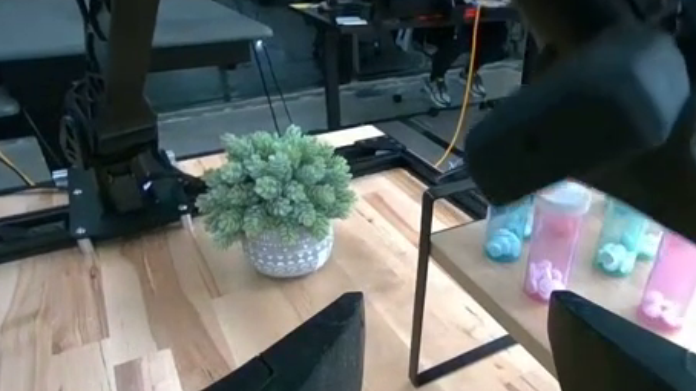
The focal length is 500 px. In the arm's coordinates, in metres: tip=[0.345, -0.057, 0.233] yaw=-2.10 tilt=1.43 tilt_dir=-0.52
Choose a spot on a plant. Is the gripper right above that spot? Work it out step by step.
Plant: at (273, 187)
Going straight down, the gripper lands: below the image
Error right in the image ≈ -0.140 m
Error up in the image ≈ 0.313 m
Image right, in the arm's axes = (cos(yaw), sin(yaw)) = (cos(-2.10), sin(-2.10)) = (-0.505, -0.863)
Image up, in the arm's axes = (-sin(yaw), cos(yaw)) = (0.863, -0.505)
Move = error right × image right + error up × image up = -0.140 × (-0.505, -0.863) + 0.313 × (0.863, -0.505) = (0.341, -0.037) m
Goal = tip + move = (0.345, -0.057) + (0.341, -0.037) = (0.686, -0.094) m
Distance to move = √(0.341² + (-0.037)²) = 0.343 m
Lined up (within 0.02 m)? 0.343 ≥ 0.02, so no
